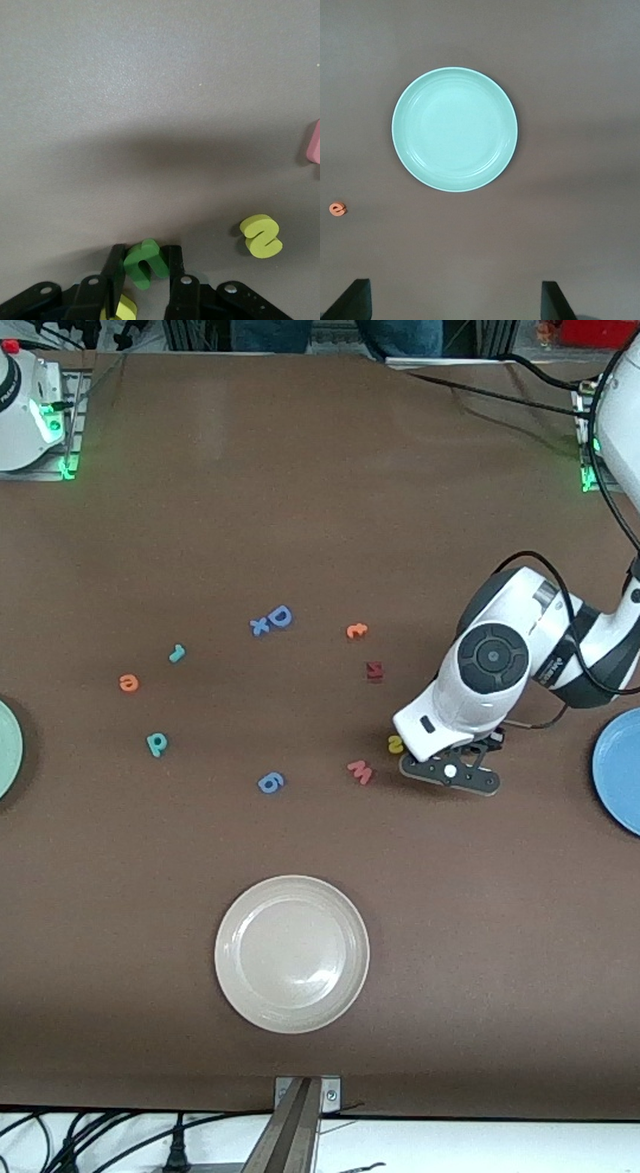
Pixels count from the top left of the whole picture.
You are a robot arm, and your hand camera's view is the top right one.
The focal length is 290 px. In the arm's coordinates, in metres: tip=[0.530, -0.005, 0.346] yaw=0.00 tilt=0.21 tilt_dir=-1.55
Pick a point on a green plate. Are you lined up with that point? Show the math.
Green plate: pixel (454, 129)
Where the gripper would land: (468, 151)
Offset right in the image ~ -0.023 m
Offset up in the image ~ 0.038 m
Image right, in the arm's axes = (cos(yaw), sin(yaw)) = (cos(0.00), sin(0.00)) = (1.000, 0.000)
Image up, in the arm's axes = (-sin(yaw), cos(yaw)) = (0.000, 1.000)
Move = offset right * image right + offset up * image up = -0.023 * (1.000, 0.000) + 0.038 * (0.000, 1.000) = (-0.023, 0.038) m
Goal = tip + move = (0.530, -0.005) + (-0.023, 0.038) = (0.507, 0.033) m
Length of the move = sqrt((-0.023)**2 + 0.038**2) = 0.044 m
Lined up (within 0.02 m)? 0.044 >= 0.02, so no
